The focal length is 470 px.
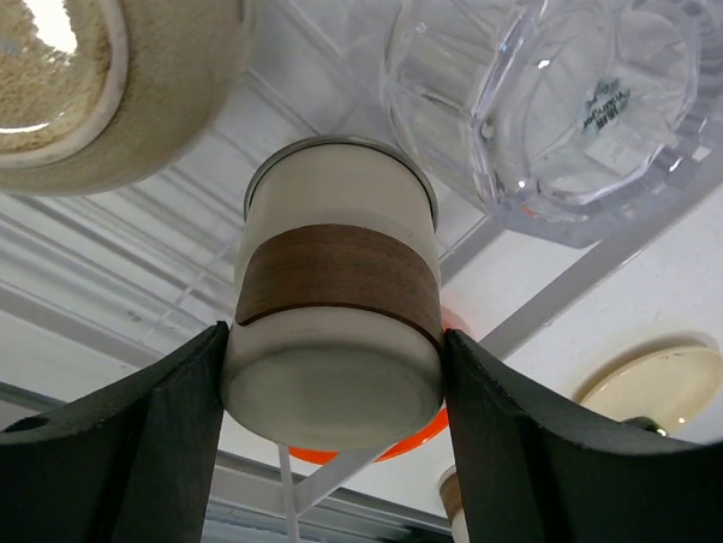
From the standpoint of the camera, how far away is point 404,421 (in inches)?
5.23

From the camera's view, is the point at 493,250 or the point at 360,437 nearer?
the point at 360,437

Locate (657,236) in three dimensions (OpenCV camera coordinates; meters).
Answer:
(0.101, -0.012, 0.161)

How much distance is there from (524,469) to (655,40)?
0.770ft

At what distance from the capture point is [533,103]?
0.24 m

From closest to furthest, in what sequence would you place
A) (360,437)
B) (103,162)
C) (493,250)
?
1. (103,162)
2. (360,437)
3. (493,250)

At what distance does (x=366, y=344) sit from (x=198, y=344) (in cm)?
4.6

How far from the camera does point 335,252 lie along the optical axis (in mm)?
126

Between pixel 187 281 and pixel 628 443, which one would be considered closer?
pixel 628 443

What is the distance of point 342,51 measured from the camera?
0.21 m

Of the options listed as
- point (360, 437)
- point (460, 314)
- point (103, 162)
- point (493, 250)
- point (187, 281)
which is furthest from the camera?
point (460, 314)

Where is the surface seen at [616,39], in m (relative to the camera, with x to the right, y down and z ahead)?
(0.119, -0.108, 0.220)

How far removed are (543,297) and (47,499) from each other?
16.4 centimetres

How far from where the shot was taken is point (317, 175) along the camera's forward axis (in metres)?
0.15

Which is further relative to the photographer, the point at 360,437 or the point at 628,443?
the point at 360,437

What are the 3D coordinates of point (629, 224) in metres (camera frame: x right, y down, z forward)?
(0.096, -0.017, 0.168)

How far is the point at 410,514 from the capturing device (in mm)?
475

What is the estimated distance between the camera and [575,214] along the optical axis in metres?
0.29

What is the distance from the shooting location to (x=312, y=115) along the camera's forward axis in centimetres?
22.1

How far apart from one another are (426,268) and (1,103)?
109mm

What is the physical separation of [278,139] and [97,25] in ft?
0.43

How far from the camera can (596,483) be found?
5.1cm

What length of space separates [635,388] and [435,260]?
1.208 ft
